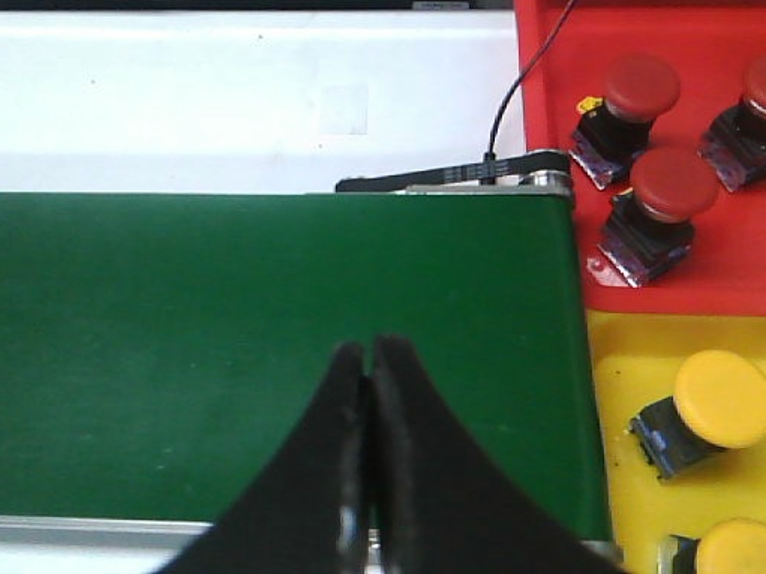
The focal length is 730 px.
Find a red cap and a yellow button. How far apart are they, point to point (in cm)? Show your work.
Red cap: pixel (673, 183), depth ≈ 32.6 cm
Yellow button: pixel (726, 402), depth ≈ 27.6 cm
Gap in the image plane ≈ 8.3 cm
Depth gap = 32.6 - 27.6 = 5.0 cm
Straight-line distance = √(gap in the image plane² + depth gap²) = √(8.3² + 5.0²) = 9.7 cm
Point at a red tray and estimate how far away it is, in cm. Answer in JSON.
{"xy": [703, 11], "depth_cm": 48.2}
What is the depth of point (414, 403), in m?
0.092
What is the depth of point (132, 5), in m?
0.525
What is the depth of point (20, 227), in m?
0.348
